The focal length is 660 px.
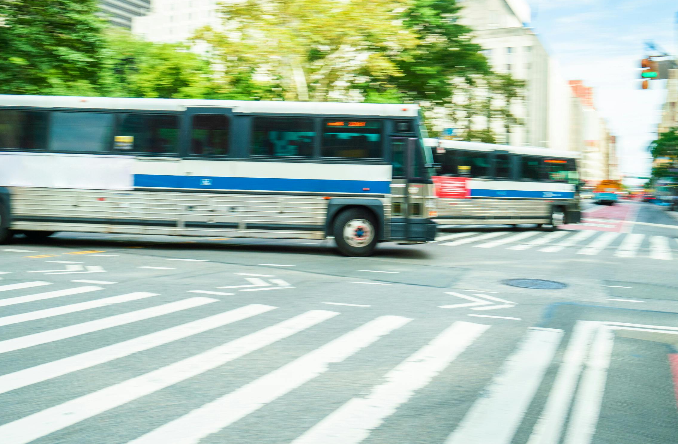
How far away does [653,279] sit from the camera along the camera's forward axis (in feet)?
40.7

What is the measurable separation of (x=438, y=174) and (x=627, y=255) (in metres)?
7.85

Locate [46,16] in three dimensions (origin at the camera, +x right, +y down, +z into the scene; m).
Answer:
(-10.99, -7.73, 24.27)

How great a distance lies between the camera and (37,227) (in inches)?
568

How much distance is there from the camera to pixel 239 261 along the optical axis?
1273cm

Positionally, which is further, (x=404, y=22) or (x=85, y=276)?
(x=404, y=22)

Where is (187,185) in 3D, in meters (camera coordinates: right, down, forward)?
(-3.29, -0.80, 14.30)

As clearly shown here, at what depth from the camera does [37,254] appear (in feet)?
42.7

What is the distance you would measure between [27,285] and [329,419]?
20.7 feet

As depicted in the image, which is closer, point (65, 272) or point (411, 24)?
point (65, 272)

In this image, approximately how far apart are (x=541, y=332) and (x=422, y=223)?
279 inches

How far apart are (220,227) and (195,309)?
6702mm

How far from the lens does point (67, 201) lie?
46.9 ft

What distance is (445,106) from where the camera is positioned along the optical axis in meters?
32.6

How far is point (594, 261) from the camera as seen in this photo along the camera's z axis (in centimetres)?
1534

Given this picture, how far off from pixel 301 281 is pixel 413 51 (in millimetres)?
19832

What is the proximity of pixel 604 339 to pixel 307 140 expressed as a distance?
28.1 feet

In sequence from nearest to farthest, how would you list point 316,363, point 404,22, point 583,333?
point 316,363 → point 583,333 → point 404,22

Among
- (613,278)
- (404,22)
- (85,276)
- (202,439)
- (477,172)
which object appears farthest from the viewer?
(404,22)

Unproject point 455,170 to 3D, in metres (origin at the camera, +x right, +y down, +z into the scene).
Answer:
(4.21, -1.88, 23.86)

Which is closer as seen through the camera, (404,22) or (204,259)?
(204,259)

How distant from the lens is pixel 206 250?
14675 millimetres

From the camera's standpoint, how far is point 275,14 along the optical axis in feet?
80.9
